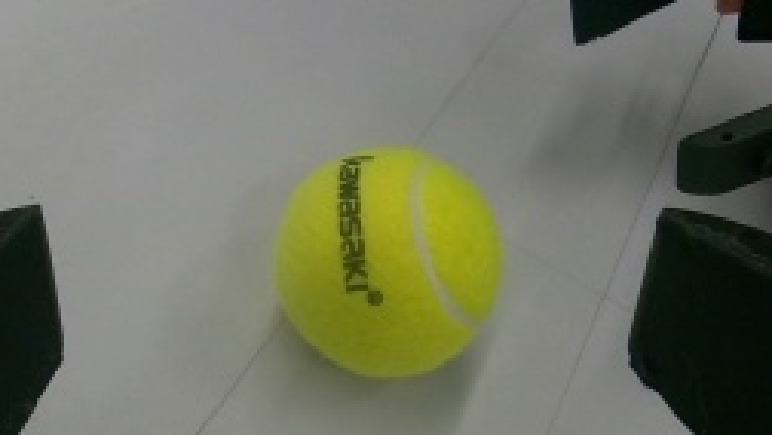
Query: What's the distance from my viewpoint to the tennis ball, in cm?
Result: 16.6
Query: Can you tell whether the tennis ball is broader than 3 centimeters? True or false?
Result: True.
